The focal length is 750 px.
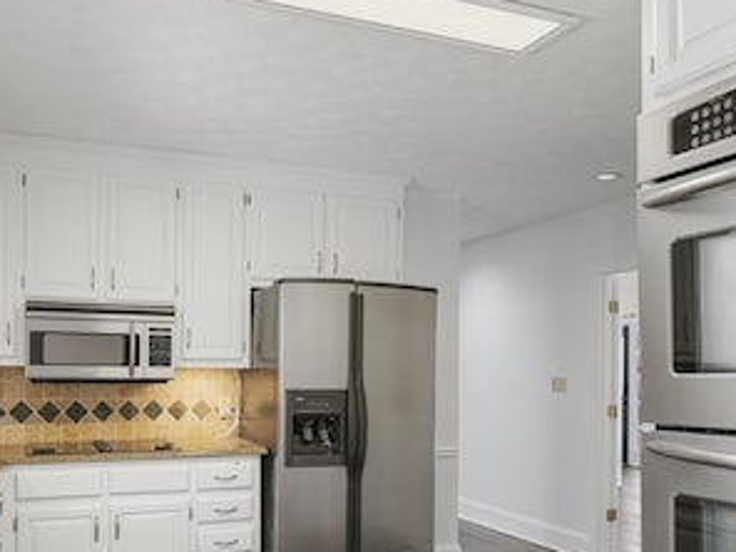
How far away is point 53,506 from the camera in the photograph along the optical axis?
11.1 ft

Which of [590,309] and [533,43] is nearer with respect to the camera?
[533,43]

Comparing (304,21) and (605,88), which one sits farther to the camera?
(605,88)

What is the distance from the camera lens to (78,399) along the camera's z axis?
408cm

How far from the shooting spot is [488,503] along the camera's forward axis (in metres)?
6.25

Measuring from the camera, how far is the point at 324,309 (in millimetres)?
4011

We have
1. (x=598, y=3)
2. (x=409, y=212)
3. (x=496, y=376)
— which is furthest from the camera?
(x=496, y=376)

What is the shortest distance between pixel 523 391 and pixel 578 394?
627 mm

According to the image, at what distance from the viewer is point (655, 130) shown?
5.61ft

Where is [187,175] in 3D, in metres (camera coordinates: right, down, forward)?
(-1.03, -0.56, 4.23)

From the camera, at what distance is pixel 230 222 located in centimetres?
432

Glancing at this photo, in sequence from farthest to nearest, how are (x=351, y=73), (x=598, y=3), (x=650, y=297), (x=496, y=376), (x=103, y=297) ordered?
(x=496, y=376)
(x=103, y=297)
(x=351, y=73)
(x=598, y=3)
(x=650, y=297)

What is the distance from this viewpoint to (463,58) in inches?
119

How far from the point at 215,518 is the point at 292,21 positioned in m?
2.47

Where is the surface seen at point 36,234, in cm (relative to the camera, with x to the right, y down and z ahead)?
(-175, -21, 382)

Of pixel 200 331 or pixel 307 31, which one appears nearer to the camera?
pixel 307 31

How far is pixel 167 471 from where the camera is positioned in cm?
368

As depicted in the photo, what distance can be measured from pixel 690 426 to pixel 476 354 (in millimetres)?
5116

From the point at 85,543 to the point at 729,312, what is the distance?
3108 mm

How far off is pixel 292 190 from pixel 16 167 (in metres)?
1.53

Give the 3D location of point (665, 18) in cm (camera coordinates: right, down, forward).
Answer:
(62, -54, 177)

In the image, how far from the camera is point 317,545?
3833 mm

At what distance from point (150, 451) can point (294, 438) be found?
0.76 metres
